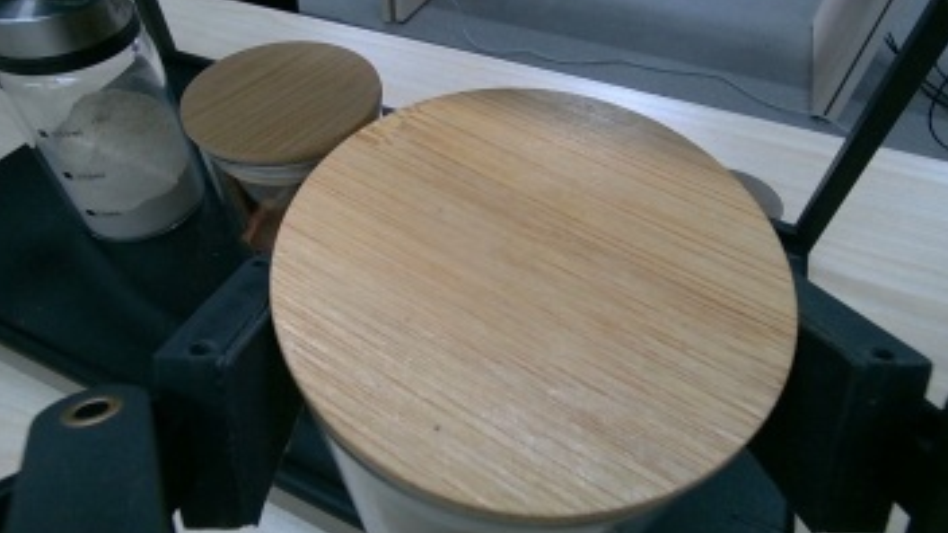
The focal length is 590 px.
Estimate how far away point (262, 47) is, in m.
0.218
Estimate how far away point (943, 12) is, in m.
0.190
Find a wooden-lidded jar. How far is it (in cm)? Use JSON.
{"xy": [534, 294], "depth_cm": 6.4}
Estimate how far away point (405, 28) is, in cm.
176.2
